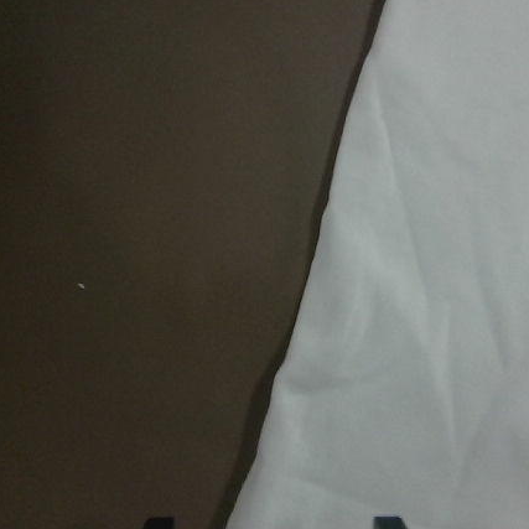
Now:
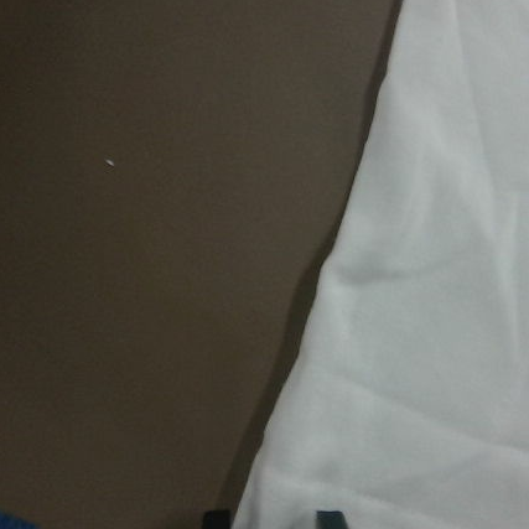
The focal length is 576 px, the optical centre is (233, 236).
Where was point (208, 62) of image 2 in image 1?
[169, 197]
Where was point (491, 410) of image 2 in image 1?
[431, 502]
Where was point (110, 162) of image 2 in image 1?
[81, 286]
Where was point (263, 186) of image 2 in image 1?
[220, 306]
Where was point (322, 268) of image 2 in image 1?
[275, 379]
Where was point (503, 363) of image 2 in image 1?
[441, 458]
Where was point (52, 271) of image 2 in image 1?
[32, 391]
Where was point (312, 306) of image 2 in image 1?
[268, 413]
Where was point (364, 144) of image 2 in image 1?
[310, 265]
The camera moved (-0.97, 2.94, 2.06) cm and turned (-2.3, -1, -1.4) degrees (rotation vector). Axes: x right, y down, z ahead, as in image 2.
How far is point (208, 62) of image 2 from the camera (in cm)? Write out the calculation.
Match in image 1: (169, 197)
Lens distortion: small
Corrected for the turn = (169, 197) rotated by (2.3, 1, 1.4) degrees = (180, 172)
Shift in y = 172 - 62 = 110 px
Pixels from centre = 172 - 236 = -64 px
Depth = (focal length × move down - pixels from centre × move ahead) / shift = (576 × 2.94 - (-64) × 2.06) / 110 = (1693.44 - (-131.84)) / 110 = 1825.28 / 110 = 16.6 cm
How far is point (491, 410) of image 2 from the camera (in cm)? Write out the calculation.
Match in image 1: (431, 502)
Lens distortion: small
Corrected for the turn = (431, 502) rotated by (2.3, 1, 1.4) degrees = (432, 481)
Shift in y = 481 - 410 = 71 px
Pixels from centre = 481 - 236 = 245 px
Depth = (focal length × move down - pixels from centre × move ahead) / shift = (576 × 2.94 - 245 × 2.06) / 71 = (1693.44 - 504.7) / 71 = 1188.74 / 71 = 16.7 cm
